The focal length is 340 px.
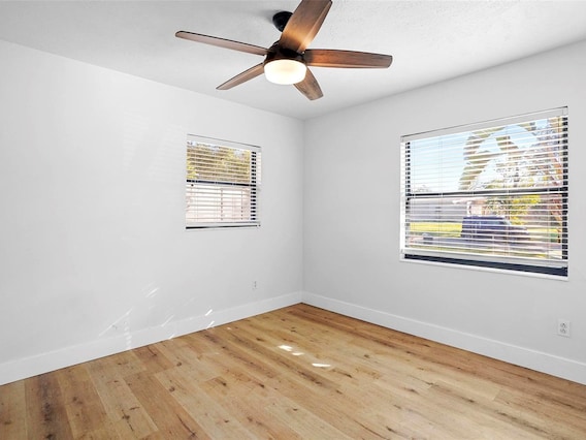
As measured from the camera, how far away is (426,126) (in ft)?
11.2

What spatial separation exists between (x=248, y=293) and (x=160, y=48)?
108 inches

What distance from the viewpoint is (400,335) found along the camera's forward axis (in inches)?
137

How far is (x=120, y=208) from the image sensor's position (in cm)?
311

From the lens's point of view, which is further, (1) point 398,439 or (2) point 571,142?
(2) point 571,142

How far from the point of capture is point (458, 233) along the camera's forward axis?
3.25 metres

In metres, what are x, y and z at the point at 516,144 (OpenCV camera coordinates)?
(1.91, -0.65, 2.85)

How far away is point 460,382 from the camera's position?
8.24ft

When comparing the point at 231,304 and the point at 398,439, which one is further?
the point at 231,304

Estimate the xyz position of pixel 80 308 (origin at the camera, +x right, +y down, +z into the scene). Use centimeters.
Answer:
(-182, 76, 290)

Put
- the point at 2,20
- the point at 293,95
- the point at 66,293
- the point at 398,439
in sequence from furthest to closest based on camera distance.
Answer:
the point at 293,95
the point at 66,293
the point at 2,20
the point at 398,439

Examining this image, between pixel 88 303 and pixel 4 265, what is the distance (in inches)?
26.2

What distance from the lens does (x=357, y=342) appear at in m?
3.30

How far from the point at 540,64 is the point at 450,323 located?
7.75 ft

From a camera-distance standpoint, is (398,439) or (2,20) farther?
(2,20)

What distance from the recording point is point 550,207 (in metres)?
2.69

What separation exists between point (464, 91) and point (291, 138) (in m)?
2.18

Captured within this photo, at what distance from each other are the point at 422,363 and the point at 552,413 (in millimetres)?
908

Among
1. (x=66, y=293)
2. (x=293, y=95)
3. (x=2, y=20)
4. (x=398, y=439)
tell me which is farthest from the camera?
(x=293, y=95)

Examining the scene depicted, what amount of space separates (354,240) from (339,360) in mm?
1581

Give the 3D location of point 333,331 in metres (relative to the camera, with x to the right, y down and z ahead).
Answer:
(0.44, 1.19, 3.61)

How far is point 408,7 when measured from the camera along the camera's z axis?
2.08 metres

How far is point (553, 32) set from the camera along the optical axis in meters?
2.35
